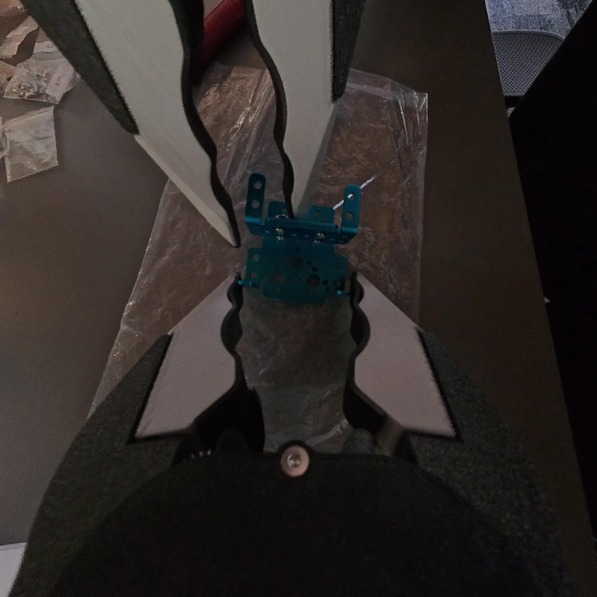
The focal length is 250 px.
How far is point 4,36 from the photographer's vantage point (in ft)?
0.716

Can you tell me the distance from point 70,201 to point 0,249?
0.055 m

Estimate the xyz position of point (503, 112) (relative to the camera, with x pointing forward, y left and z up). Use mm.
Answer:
(179, -147, 133)

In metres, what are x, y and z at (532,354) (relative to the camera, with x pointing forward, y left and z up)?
(0.140, -0.131, -0.031)

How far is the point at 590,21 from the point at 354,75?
146 millimetres

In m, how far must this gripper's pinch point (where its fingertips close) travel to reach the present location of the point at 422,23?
0.235

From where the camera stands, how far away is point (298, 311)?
5.96 inches

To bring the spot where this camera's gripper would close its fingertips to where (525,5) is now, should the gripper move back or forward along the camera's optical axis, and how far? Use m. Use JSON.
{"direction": "forward", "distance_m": 1.080}

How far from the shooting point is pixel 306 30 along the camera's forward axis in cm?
7.8

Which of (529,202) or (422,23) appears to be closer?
(529,202)

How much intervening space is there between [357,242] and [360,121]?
0.315 ft

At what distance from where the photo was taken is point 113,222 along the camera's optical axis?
171 mm

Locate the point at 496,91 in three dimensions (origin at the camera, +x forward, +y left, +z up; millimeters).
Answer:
(184, -145, 152)

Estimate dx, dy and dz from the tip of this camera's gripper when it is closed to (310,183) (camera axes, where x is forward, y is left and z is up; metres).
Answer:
(-0.035, -0.006, 0.040)

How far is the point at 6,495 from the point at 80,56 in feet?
0.680

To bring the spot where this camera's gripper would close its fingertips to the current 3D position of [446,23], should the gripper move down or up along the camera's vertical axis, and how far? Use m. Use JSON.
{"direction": "up", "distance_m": 0.207}

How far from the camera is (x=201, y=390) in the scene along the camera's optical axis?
2.76 inches

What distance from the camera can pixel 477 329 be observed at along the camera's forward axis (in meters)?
0.145

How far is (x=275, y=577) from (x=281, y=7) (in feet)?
0.433

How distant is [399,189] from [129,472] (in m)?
0.190

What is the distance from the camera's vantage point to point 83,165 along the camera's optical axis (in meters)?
0.183

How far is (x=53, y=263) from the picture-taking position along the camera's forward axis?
166 mm

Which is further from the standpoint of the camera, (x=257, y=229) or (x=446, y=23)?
(x=446, y=23)

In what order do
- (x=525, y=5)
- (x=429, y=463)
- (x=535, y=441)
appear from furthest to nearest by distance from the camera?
(x=525, y=5), (x=535, y=441), (x=429, y=463)

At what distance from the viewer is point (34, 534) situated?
4.5 cm

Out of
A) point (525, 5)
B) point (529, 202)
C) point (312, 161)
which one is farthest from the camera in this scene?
point (525, 5)

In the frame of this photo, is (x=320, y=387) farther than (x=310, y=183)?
Yes
